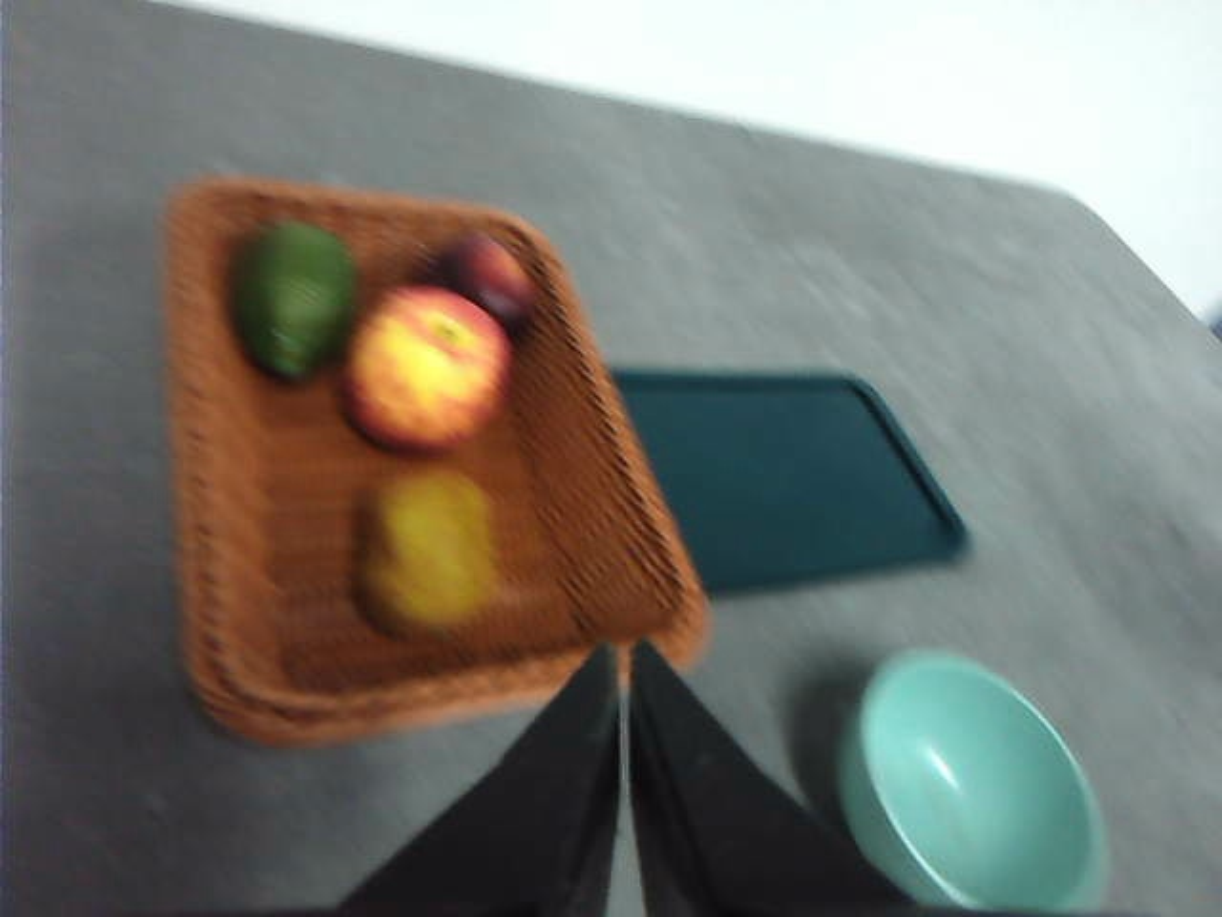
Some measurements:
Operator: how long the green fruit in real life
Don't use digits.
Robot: seven centimetres
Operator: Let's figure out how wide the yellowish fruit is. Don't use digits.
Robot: five centimetres
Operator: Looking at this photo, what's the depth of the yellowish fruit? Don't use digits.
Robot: thirty-four centimetres
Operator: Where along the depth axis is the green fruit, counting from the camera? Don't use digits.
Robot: thirty-nine centimetres
